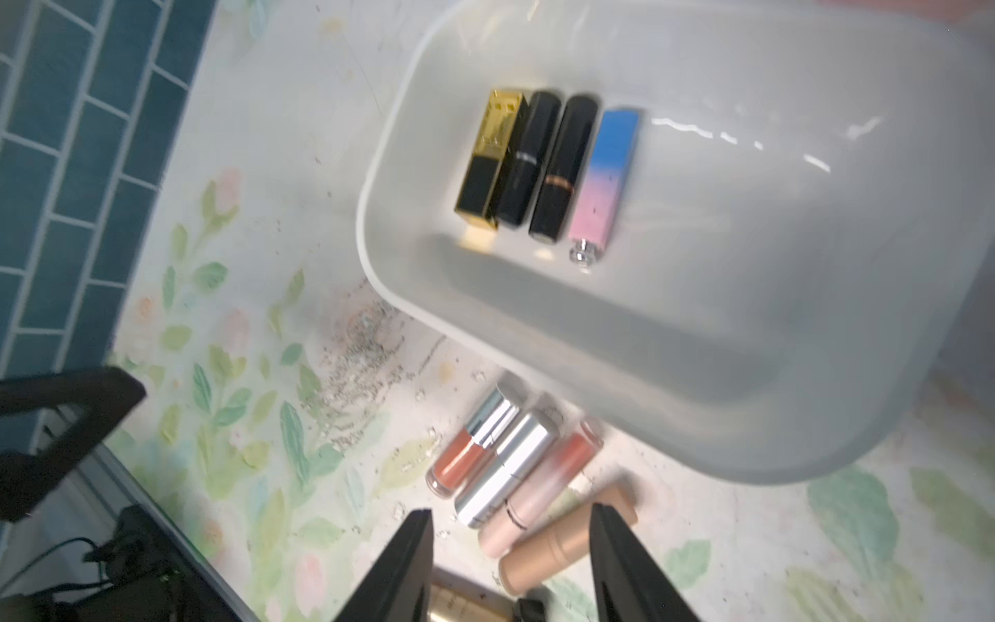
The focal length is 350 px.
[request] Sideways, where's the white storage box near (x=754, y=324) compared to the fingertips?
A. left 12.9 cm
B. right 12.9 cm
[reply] B
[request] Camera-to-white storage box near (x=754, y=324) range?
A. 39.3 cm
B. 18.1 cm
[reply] B
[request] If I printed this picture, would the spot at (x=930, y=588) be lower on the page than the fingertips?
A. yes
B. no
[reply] A
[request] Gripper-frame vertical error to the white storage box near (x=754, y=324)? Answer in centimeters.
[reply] Up 0.6 cm.
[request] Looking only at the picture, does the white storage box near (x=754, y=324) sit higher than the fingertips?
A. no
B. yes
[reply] B
